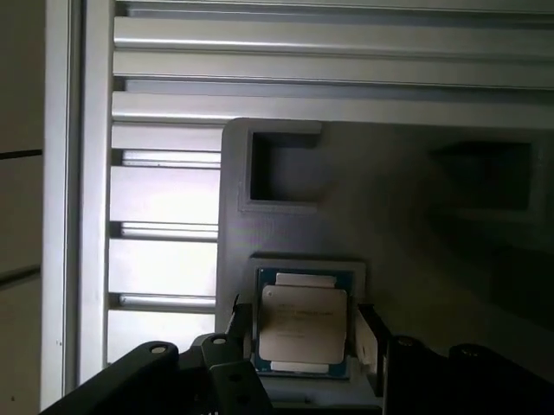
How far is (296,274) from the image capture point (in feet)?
0.552

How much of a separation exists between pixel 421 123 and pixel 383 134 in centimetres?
2.2

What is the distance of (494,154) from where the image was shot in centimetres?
16.4

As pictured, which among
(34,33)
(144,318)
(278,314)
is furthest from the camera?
(34,33)

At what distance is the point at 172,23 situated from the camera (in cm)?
18.2

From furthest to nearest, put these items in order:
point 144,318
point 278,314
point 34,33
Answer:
point 34,33 > point 144,318 > point 278,314

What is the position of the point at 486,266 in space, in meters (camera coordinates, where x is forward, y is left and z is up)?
(0.179, -0.110, -0.029)

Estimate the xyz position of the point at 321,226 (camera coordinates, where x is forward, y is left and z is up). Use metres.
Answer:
(0.179, -0.023, -0.008)

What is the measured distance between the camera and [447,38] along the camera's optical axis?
18.1cm

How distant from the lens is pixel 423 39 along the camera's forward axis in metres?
0.181

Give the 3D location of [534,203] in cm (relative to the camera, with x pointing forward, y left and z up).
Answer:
(13.9, -10.6, 0.3)

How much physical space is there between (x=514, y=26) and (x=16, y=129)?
118.6 cm

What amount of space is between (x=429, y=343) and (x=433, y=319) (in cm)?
1.4

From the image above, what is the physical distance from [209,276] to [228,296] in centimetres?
1.6

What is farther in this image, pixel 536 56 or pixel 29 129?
pixel 29 129

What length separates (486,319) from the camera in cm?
18.0

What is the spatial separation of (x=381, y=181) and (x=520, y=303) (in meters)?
0.099

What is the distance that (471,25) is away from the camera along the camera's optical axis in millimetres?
182

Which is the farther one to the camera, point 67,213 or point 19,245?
point 19,245

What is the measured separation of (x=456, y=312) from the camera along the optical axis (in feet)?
0.592

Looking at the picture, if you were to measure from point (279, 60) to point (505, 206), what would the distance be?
0.438ft

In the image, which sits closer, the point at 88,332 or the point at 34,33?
the point at 88,332

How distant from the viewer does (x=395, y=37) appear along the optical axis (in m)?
0.181
